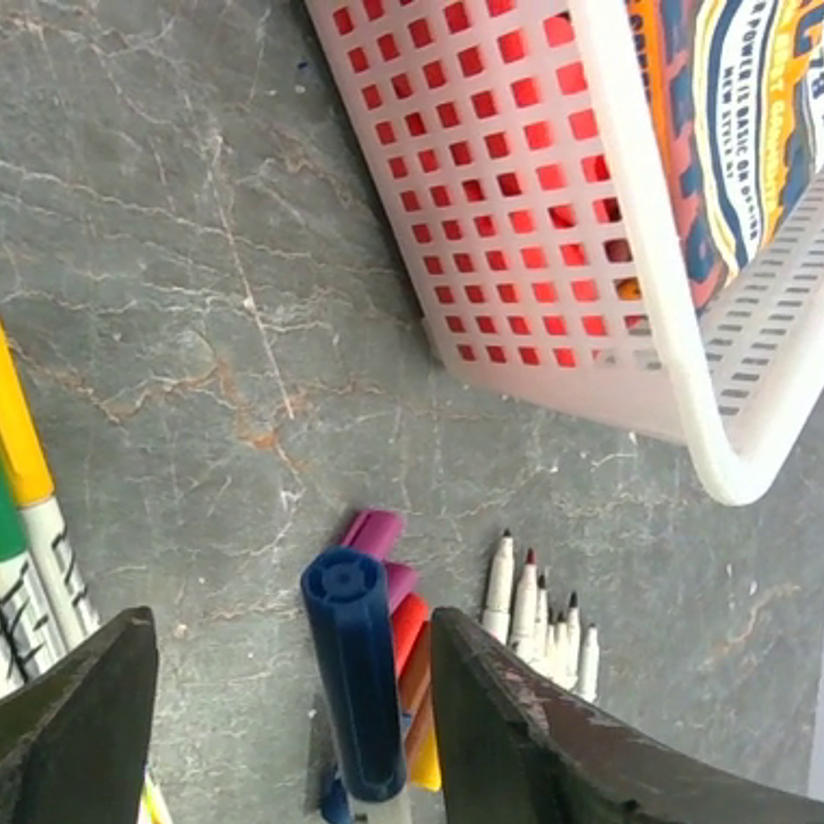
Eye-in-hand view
In the gripper's forward direction, the gap from the tips to the white basket located at (446,81) measures 14.2 cm.
The blue cap located at (344,582) sits 3.0 cm from the gripper's fingertips.
The left/right gap between the gripper fingers and the white basket located at (446,81) measures 4.0 cm right.
